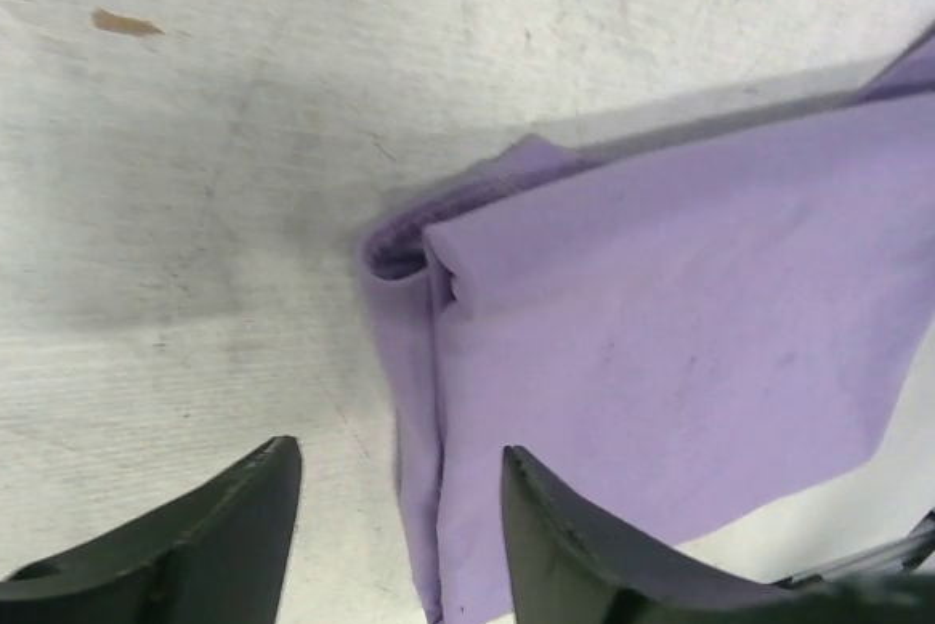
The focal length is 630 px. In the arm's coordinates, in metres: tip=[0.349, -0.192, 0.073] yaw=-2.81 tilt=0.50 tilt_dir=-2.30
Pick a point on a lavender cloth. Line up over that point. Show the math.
Lavender cloth: at (690, 321)
Where the gripper would land: (320, 334)
Offset right in the image ≈ 0.137 m
Offset up in the image ≈ -0.021 m, ignoring height (the point only appears above the landing spot because of the viewpoint)
Image right, in the arm's axes = (cos(yaw), sin(yaw)) = (cos(-2.81), sin(-2.81)) = (-0.946, -0.326)
Image up, in the arm's axes = (-sin(yaw), cos(yaw)) = (0.326, -0.946)
Move = offset right × image right + offset up × image up = 0.137 × (-0.946, -0.326) + (-0.021) × (0.326, -0.946) = (-0.136, -0.025) m
Target = tip + move = (0.349, -0.192) + (-0.136, -0.025) = (0.213, -0.217) m
Distance to move = √((-0.136)² + (-0.025)²) = 0.138 m
Already lined up (within 0.02 m)? 0.138 ≥ 0.02, so no
